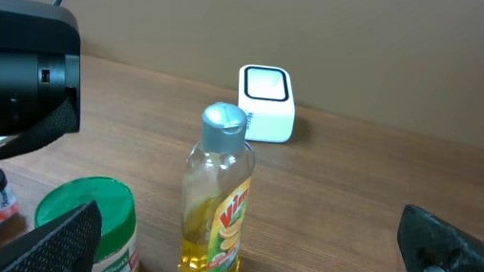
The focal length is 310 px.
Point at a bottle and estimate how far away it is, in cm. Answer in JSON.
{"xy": [221, 158], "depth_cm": 21.0}
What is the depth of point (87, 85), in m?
0.599
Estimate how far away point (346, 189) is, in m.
0.413
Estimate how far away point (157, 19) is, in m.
0.656
